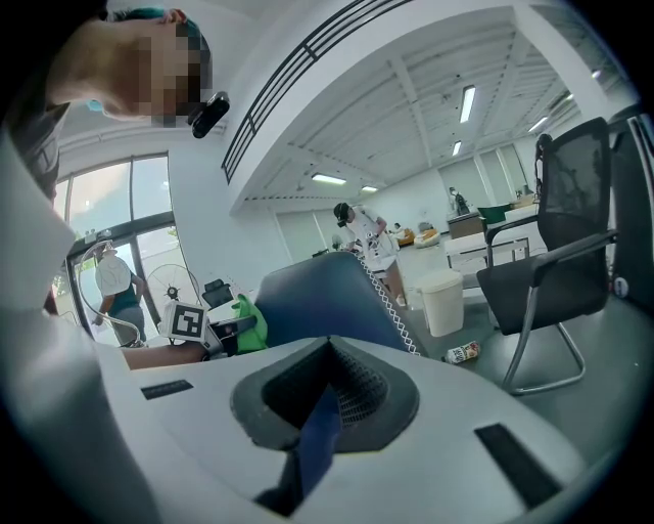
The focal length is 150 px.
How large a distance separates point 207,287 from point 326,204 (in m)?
4.754

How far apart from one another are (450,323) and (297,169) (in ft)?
11.754

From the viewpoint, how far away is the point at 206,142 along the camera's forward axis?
2.762 meters

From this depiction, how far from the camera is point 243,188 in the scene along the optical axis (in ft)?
8.112

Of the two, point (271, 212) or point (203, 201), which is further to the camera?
point (271, 212)

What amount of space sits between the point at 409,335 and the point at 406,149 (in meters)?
4.871

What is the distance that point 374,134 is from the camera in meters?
2.509

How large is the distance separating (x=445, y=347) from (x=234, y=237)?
154.56 inches

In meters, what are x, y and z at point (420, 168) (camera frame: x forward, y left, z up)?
(4.690, -3.354, 3.398)

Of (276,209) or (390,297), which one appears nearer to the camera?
(390,297)

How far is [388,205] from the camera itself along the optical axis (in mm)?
5820

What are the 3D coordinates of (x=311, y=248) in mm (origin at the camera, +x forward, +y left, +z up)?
(4934, 563, 421)

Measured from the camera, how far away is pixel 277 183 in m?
3.314

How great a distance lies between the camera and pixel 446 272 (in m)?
0.909

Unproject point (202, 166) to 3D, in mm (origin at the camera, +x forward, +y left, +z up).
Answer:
(2735, 2989, 2257)

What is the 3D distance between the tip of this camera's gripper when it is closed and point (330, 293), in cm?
17.7

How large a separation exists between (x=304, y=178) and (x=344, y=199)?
2988mm

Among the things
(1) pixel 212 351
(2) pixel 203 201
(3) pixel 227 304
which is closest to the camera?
(1) pixel 212 351

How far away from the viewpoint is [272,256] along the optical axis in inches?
150.84

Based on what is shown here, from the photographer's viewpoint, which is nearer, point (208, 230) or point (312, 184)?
point (208, 230)

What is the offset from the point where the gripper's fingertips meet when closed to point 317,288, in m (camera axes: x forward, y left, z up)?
(0.195, 0.015, 0.000)

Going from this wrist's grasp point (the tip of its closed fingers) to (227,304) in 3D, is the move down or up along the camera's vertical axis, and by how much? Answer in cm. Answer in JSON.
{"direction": "down", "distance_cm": 21.1}

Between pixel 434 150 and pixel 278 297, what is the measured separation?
229.74 inches

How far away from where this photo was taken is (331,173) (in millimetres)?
3775

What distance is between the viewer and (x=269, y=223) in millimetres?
3939

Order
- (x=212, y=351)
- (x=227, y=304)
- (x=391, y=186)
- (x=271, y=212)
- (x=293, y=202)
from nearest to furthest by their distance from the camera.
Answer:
(x=212, y=351)
(x=227, y=304)
(x=271, y=212)
(x=293, y=202)
(x=391, y=186)

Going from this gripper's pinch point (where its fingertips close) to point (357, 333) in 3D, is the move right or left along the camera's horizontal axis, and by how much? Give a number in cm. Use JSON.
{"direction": "right", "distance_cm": 5.3}
